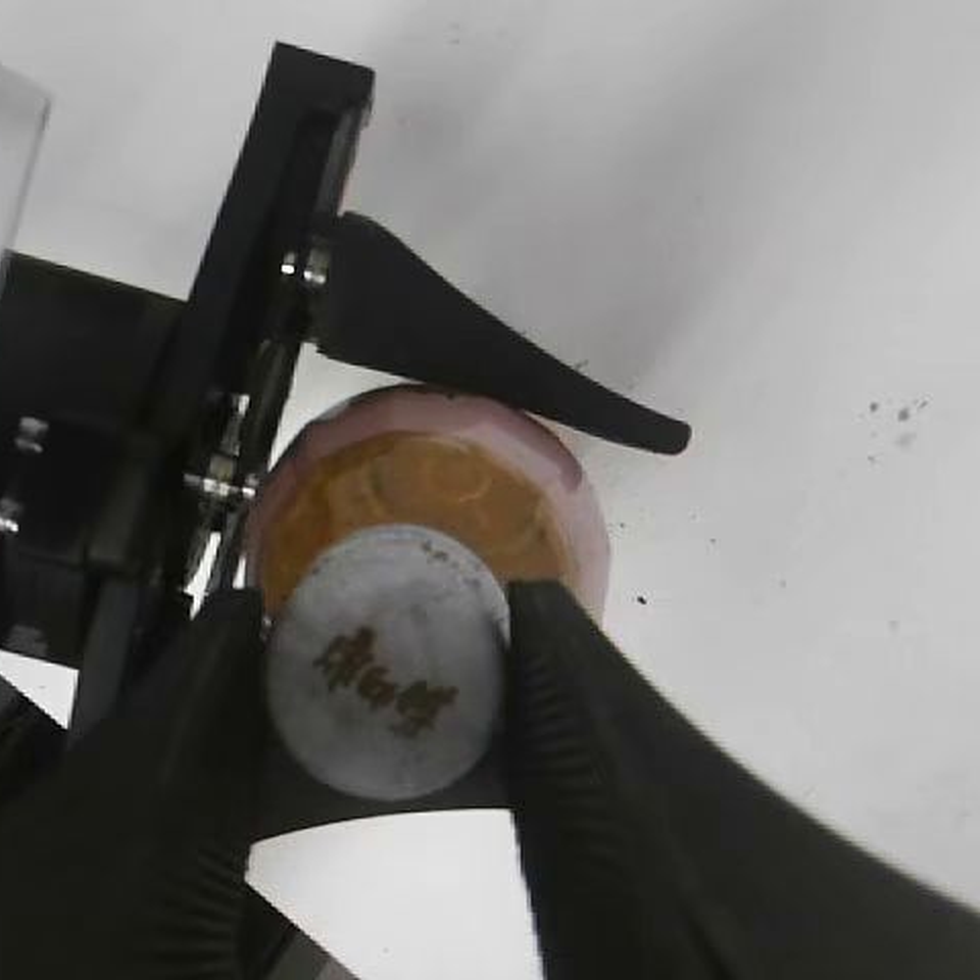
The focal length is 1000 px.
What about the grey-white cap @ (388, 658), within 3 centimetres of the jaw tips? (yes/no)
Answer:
Yes.
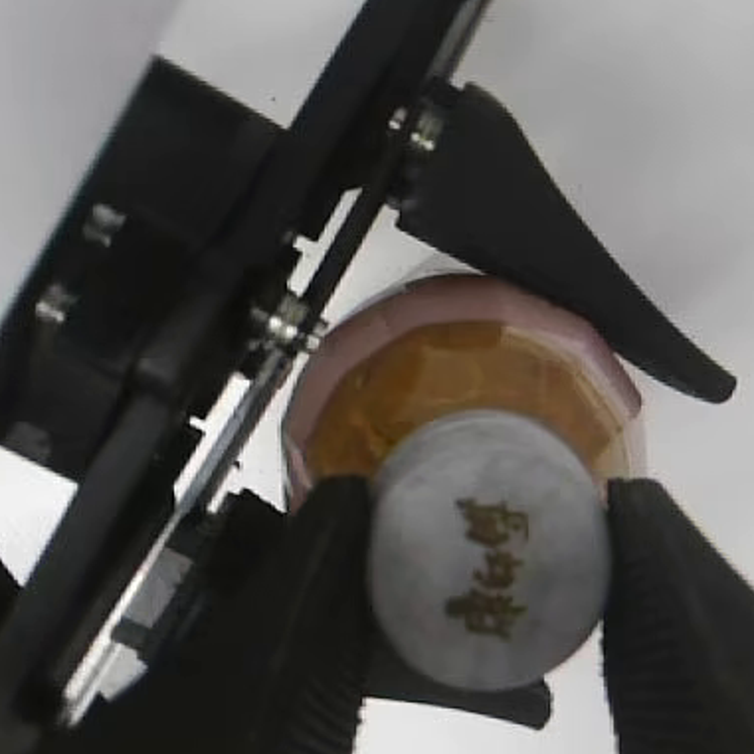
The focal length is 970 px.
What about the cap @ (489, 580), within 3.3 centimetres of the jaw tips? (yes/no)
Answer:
Yes.
